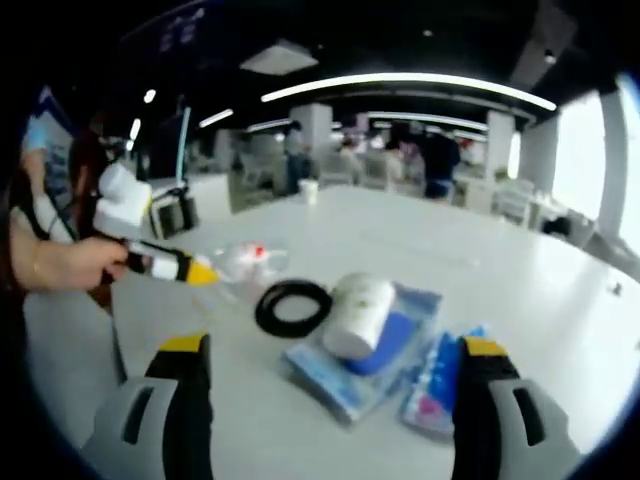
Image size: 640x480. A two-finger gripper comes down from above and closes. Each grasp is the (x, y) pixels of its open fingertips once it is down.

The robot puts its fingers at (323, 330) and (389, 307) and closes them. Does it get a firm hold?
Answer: No

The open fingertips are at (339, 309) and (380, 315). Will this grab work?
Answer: No

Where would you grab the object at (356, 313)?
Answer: [[320, 312], [394, 326]]

